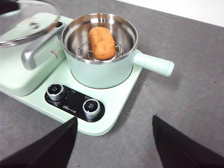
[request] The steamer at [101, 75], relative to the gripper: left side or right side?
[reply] left
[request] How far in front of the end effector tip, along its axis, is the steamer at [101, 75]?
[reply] 7.6 inches
